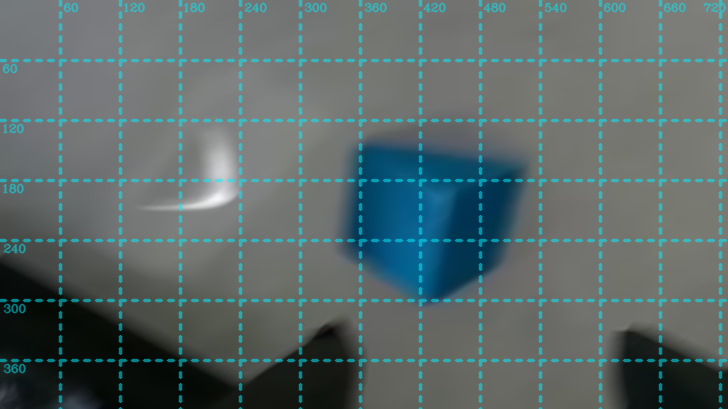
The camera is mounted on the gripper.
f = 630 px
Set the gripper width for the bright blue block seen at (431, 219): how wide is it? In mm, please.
42 millimetres.
